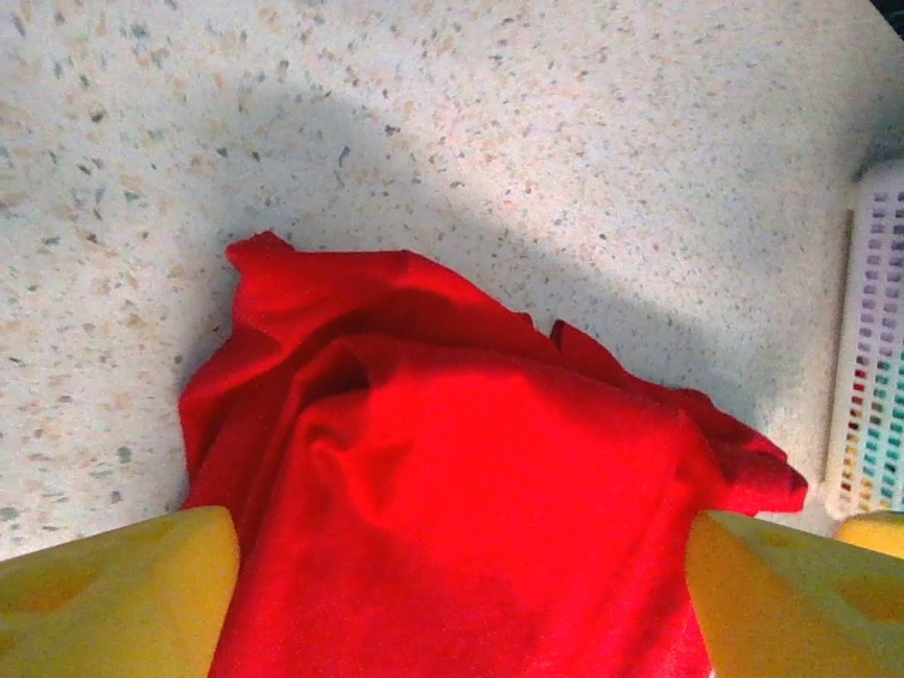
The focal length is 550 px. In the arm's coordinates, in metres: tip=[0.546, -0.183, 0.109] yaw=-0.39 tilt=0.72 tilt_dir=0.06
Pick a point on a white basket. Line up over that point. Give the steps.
White basket: pixel (865, 472)
Spot straight below the gripper: (323, 443)
Error right in the image ≈ 0.418 m
Error up in the image ≈ -0.121 m
Image right, in the arm's axes = (cos(yaw), sin(yaw)) = (cos(-0.39), sin(-0.39)) = (0.925, -0.380)
Image up, in the arm's axes = (-sin(yaw), cos(yaw)) = (0.380, 0.925)
Move = error right × image right + error up × image up = 0.418 × (0.925, -0.380) + (-0.121) × (0.380, 0.925) = (0.341, -0.271) m
Target = tip + move = (0.546, -0.183) + (0.341, -0.271) = (0.887, -0.454) m
Length of the move = √(0.341² + (-0.271)²) = 0.436 m
Lined up already (within 0.02 m)? 0.436 ≥ 0.02, so no
